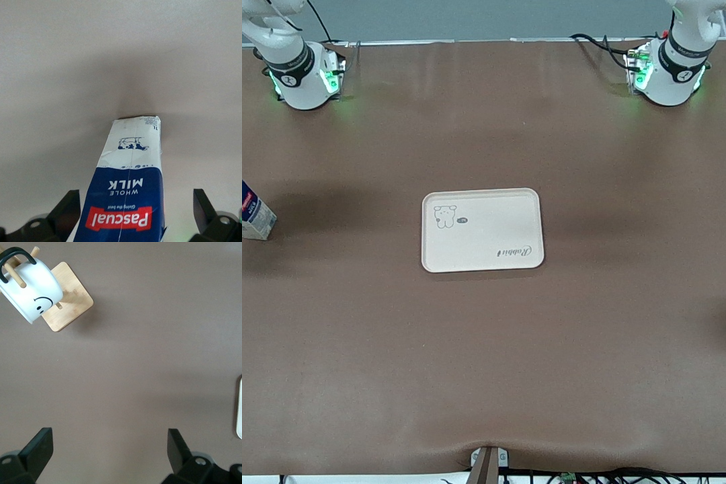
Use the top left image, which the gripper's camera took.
vertical offset, wrist-cam image, gripper line to the milk at pixel <130, 176>
Use cm. Roughly is fine.
up 1
Would moving the gripper 3 cm in its pointing direction leave it still before the milk at pixel <130, 176>? (Y/N)
N
